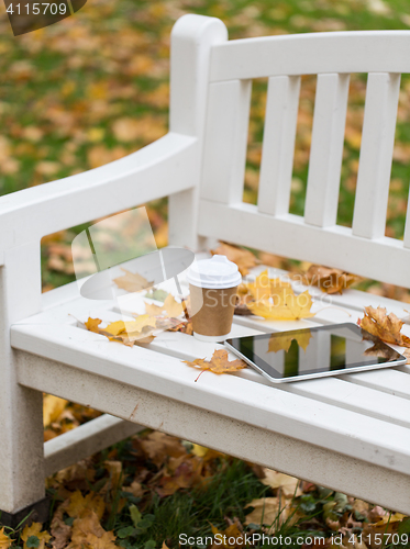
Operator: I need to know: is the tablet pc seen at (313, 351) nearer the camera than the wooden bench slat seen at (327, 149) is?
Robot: yes
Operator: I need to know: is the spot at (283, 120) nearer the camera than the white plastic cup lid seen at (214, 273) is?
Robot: no
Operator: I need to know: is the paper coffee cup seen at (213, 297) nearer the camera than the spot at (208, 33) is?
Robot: yes
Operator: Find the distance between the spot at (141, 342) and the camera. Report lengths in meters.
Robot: 1.665 meters
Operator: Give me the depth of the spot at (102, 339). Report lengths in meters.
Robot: 1.669 meters
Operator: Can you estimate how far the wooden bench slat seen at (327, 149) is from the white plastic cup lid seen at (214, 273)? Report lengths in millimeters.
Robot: 426 millimeters
